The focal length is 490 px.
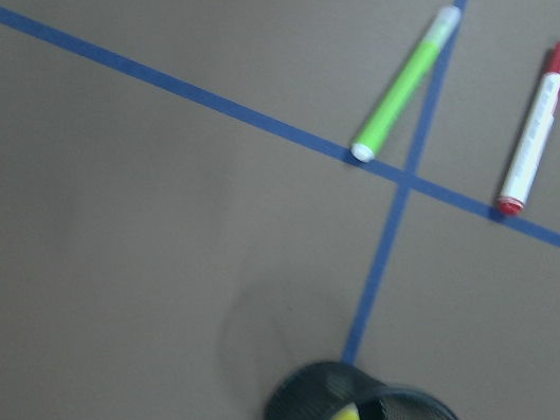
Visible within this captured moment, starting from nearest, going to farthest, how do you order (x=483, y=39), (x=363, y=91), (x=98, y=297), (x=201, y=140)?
(x=98, y=297), (x=201, y=140), (x=363, y=91), (x=483, y=39)

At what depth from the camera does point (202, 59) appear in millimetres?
331

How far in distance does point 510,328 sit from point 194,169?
0.252m

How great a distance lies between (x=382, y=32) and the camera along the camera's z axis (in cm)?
36.2

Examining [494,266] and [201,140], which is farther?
[494,266]

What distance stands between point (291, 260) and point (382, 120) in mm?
117

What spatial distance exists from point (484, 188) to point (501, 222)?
1.09 inches

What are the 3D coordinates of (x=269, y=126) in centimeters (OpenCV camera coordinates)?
(-0.7, -5.7, 33.5)

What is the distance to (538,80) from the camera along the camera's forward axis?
387 mm

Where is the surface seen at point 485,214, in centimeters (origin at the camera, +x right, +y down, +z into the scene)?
(14.9, 0.3, 36.4)

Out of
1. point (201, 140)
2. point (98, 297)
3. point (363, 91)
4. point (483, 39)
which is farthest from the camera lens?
point (483, 39)

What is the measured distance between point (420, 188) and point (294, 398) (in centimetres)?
16.9

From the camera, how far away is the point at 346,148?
1.135ft

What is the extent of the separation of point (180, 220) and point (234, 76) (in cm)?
10.4

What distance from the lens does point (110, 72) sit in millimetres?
316

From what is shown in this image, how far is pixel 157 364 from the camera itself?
0.993 feet

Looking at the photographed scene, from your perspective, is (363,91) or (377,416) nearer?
(377,416)

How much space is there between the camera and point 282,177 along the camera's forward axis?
13.14 inches

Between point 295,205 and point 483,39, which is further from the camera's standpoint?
point 483,39

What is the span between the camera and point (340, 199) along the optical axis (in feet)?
1.119

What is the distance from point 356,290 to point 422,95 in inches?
5.91

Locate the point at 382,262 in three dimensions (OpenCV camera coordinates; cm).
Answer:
(7.1, 3.7, 34.3)

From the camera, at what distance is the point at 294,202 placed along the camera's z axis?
0.334 meters
